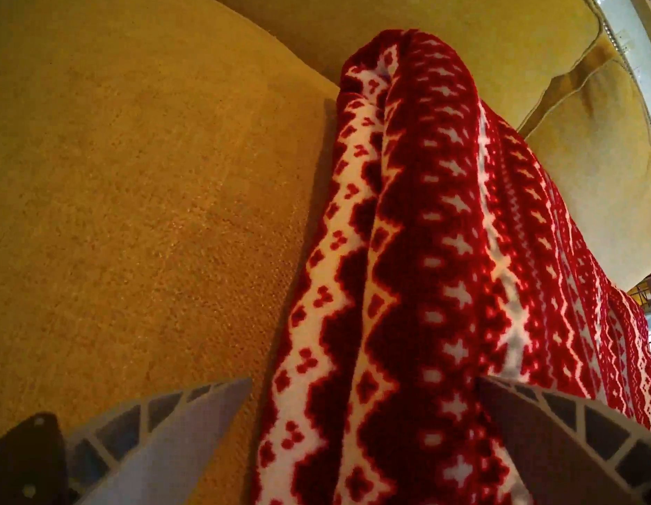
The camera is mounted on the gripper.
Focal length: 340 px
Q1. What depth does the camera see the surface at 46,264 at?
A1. around 10.8 centimeters

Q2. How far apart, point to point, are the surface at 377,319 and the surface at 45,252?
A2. around 11.5 centimeters

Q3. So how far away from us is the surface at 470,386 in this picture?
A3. around 8.7 centimeters

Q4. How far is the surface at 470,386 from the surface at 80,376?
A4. around 12.1 centimeters

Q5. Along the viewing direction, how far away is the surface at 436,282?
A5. around 9.7 centimeters

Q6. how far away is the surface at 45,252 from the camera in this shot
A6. around 11.0 centimeters

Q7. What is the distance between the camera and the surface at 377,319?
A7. around 10.0 centimeters

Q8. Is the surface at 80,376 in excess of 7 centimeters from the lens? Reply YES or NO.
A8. YES

